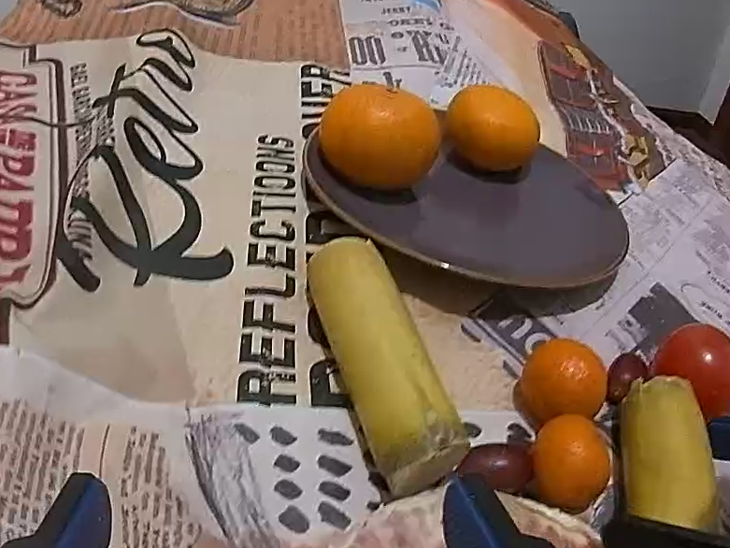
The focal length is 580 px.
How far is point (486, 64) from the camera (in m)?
0.45
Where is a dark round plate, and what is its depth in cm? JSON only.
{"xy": [540, 225], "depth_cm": 30.8}
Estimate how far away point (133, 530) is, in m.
0.17
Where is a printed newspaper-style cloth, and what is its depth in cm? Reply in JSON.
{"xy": [57, 276], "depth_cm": 23.8}
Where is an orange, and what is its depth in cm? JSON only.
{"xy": [379, 137], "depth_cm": 28.2}
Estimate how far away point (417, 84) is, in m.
0.43
